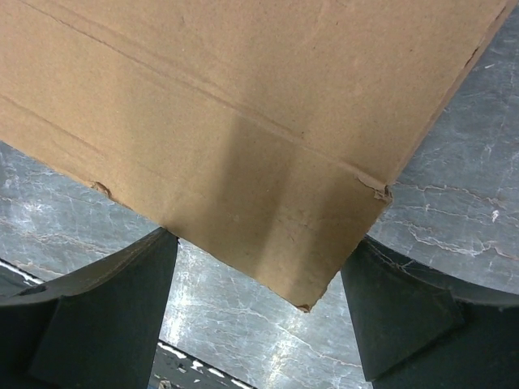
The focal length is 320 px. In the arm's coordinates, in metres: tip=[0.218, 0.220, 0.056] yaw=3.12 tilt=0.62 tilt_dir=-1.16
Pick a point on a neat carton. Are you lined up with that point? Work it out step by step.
Neat carton: at (256, 125)
Spot straight below the gripper: (255, 231)
Offset right in the picture: about 0.009 m
Offset up in the picture: about 0.052 m
Picture right, in the arm's axes = (cos(yaw), sin(yaw)) = (cos(3.12), sin(3.12)) = (-1.000, 0.022)
Picture up, in the arm's axes = (-sin(yaw), cos(yaw)) = (-0.022, -1.000)
Move = offset right * picture right + offset up * picture up = 0.009 * (-1.000, 0.022) + 0.052 * (-0.022, -1.000) = (-0.010, -0.052) m
New position = tip + move = (0.218, 0.220) + (-0.010, -0.052) = (0.208, 0.168) m
Length of the move = sqrt((-0.010)^2 + (-0.052)^2) = 0.053 m
Lined up (within 0.02 m)? 0.053 >= 0.02, so no
